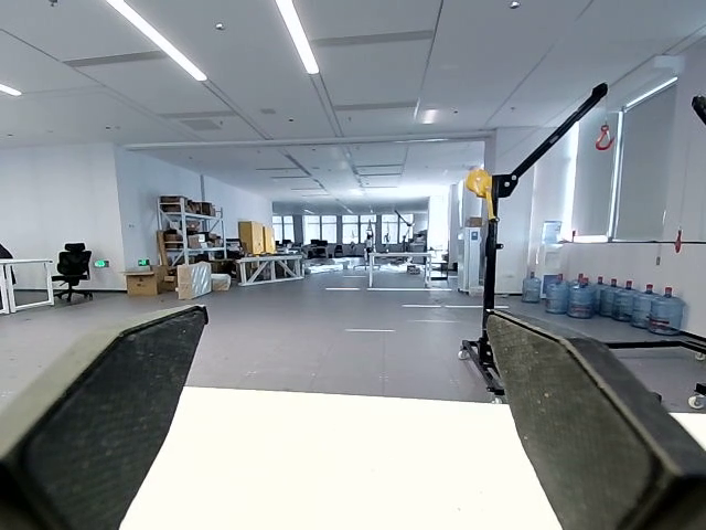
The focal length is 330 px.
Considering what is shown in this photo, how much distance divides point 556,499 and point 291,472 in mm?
296

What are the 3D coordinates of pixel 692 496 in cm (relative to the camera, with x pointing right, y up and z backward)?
(4.5, -2.7, -4.3)

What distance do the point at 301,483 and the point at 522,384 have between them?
285 mm

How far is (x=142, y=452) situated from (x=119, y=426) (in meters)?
0.014

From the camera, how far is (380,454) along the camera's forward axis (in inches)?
13.47

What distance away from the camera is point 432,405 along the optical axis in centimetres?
43.4

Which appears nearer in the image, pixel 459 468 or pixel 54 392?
pixel 54 392

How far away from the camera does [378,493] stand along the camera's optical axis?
29.3 cm

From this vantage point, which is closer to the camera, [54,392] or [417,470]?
[54,392]

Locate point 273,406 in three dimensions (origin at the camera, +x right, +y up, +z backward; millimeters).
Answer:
(-101, -149, -426)

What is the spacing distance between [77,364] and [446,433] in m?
0.383

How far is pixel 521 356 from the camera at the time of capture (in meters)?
0.079

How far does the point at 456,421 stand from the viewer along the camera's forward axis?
400 mm

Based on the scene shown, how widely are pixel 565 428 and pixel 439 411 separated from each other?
38.2cm

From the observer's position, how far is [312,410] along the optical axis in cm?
41.7

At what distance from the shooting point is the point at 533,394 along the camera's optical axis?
0.249ft

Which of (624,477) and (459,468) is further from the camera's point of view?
(459,468)

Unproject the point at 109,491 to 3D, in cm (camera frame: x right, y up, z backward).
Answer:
(-4.6, -3.9, -6.4)

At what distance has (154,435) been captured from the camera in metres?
0.080

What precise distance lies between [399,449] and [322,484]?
8.9cm

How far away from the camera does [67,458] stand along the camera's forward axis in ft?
0.180
